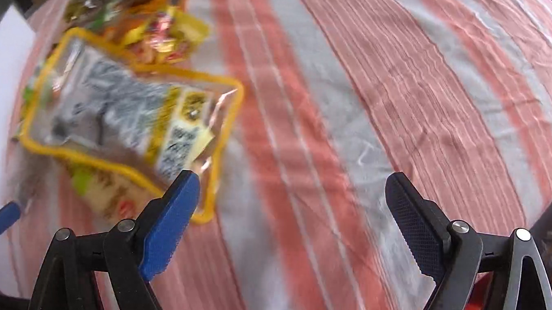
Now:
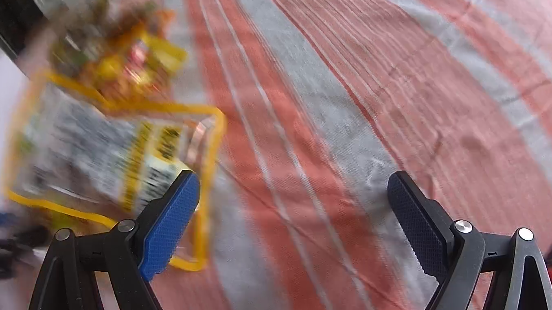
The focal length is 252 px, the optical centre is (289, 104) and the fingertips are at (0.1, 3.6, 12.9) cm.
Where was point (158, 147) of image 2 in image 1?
[184, 110]
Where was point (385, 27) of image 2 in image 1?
[392, 28]
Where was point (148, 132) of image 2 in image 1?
[176, 95]
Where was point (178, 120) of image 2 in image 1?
[201, 87]
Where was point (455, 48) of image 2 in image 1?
[452, 56]
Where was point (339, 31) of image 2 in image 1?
[350, 26]
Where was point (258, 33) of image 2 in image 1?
[276, 17]
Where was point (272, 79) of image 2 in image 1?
[286, 61]
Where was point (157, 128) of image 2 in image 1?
[184, 92]
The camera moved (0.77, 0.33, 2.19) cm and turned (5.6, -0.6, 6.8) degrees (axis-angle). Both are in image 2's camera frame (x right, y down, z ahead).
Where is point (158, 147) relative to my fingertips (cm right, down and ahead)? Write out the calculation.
Same point in image 1: (184, 110)
Lens distortion: too large to triangulate
Depth ≈ 13.0 cm
Right of the camera ≈ -7.6 cm
Down from the camera ≈ 2.5 cm
From the fingertips = (right, down, depth) - fingertips = (-7.6, 2.5, 13.0) - (0.1, 3.6, 12.9) = (-7.7, -1.1, 0.1) cm
Between the fingers? no
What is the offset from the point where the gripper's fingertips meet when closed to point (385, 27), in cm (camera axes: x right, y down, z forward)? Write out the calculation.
Same point in image 1: (392, 28)
Lens distortion: too large to triangulate
Depth ≈ 17.3 cm
Right of the camera ≈ 7.2 cm
Down from the camera ≈ -5.8 cm
From the fingertips = (right, down, depth) - fingertips = (7.2, -5.8, 17.3) - (0.1, 3.6, 12.9) = (7.1, -9.4, 4.4) cm
Between the fingers? no
